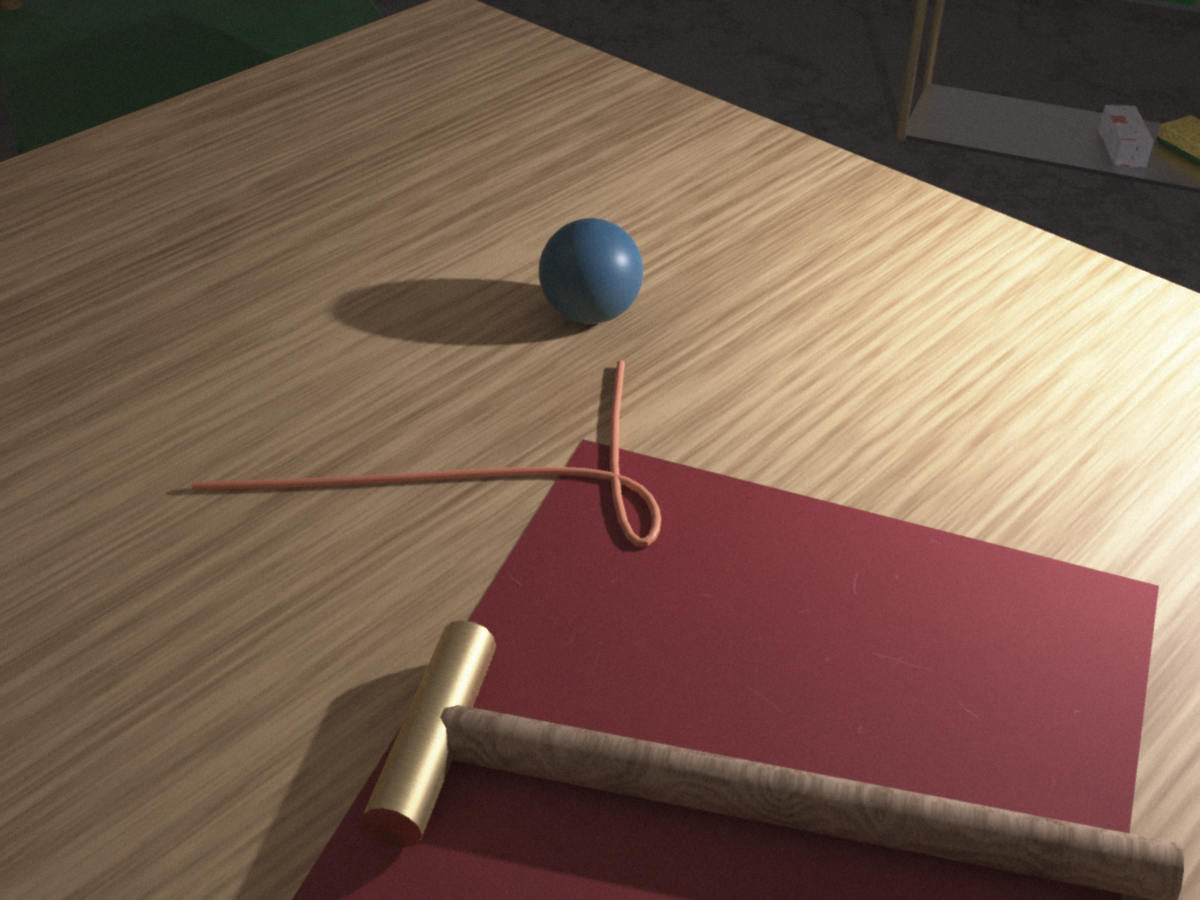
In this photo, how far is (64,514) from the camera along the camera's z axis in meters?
0.766

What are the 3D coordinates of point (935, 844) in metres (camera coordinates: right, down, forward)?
(0.140, 0.165, 0.588)

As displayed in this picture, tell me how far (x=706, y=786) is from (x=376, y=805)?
0.460 feet

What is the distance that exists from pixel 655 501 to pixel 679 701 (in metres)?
0.137

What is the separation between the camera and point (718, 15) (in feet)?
9.295

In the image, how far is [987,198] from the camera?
89.67 inches

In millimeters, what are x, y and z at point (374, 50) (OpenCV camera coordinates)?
(-196, -347, 1225)

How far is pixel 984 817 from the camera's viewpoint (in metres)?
0.588

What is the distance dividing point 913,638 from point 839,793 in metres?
0.127

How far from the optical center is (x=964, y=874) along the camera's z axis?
0.596 meters

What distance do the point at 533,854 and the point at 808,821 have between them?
118 mm

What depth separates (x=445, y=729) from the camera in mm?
624

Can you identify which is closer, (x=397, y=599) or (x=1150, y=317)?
(x=397, y=599)

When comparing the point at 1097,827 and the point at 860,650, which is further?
the point at 860,650

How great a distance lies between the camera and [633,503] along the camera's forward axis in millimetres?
775

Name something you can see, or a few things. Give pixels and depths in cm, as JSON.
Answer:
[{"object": "ball", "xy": [590, 271], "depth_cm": 86.2}]

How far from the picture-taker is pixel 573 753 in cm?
61.4

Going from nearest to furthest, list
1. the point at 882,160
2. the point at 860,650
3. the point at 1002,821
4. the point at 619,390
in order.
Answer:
the point at 1002,821 → the point at 860,650 → the point at 619,390 → the point at 882,160
